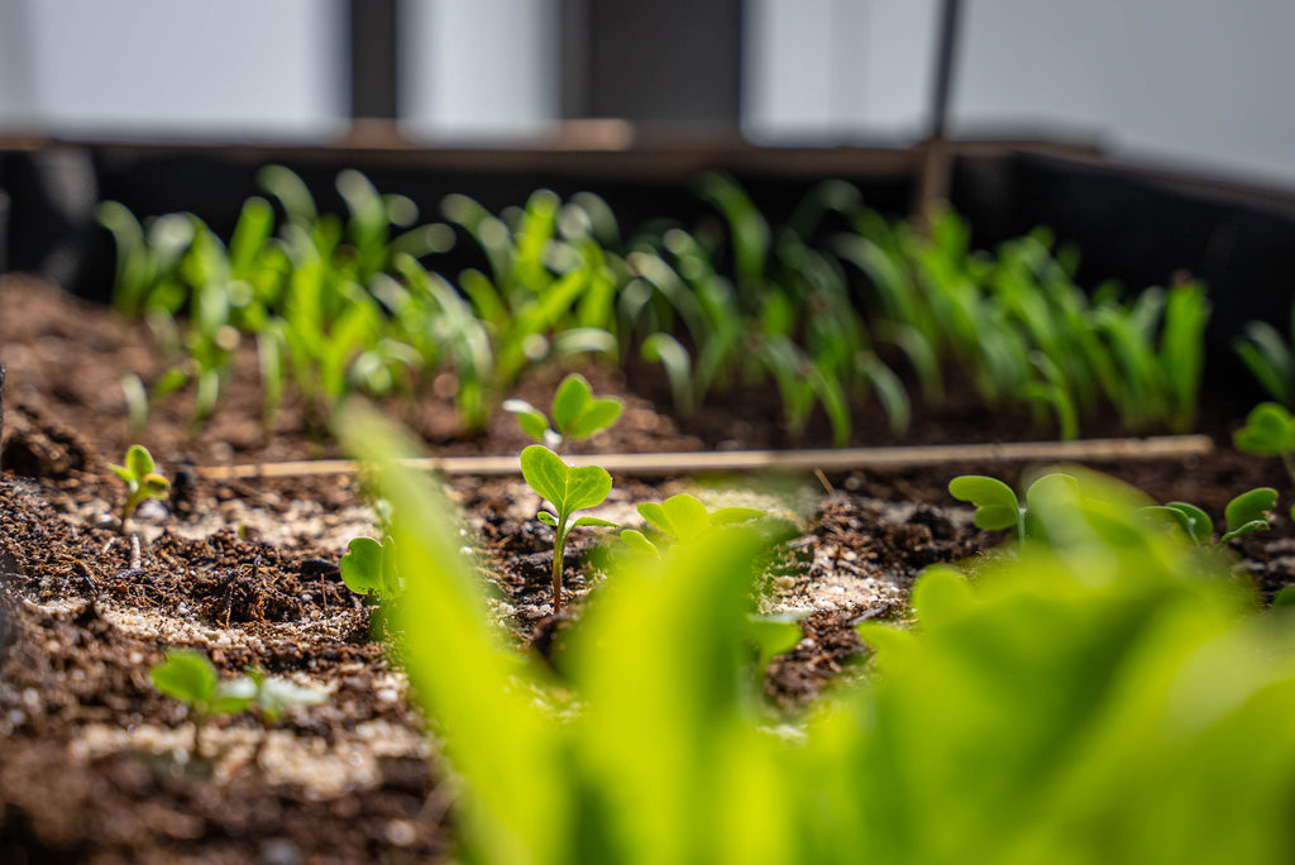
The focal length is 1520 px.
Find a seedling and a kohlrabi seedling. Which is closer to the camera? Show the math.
Seedling: pixel (228, 692), depth ≈ 24.9 cm
Kohlrabi seedling: pixel (563, 498), depth ≈ 28.7 cm
Compare the depths: 24.9 < 28.7
Closer: seedling
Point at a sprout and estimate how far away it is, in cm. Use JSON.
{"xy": [141, 479], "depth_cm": 34.2}
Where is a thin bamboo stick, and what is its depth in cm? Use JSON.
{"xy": [777, 458], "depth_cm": 42.3}
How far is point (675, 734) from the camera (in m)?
0.186
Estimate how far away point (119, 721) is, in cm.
25.9
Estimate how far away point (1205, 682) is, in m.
0.179
